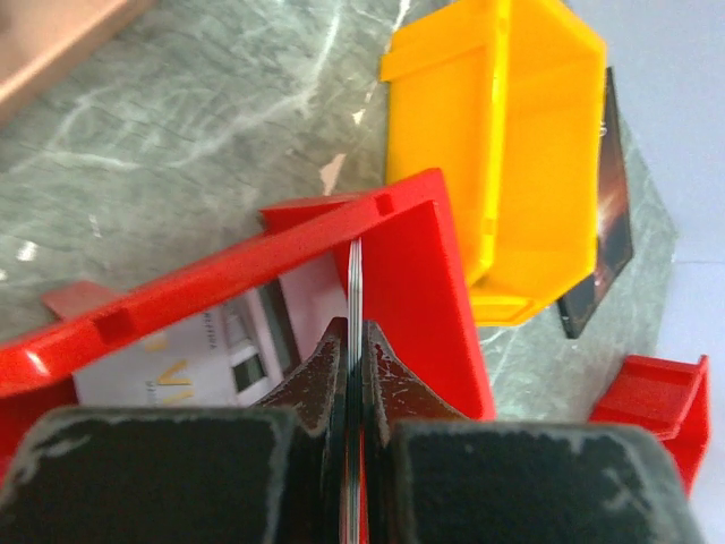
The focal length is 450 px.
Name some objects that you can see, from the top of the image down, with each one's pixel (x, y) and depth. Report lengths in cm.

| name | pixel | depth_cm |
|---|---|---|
| yellow plastic bin | [477, 15] | 19.8 |
| red plastic bin | [415, 287] | 19.3 |
| white box | [187, 363] | 17.6 |
| red plastic bin | [670, 399] | 45.7 |

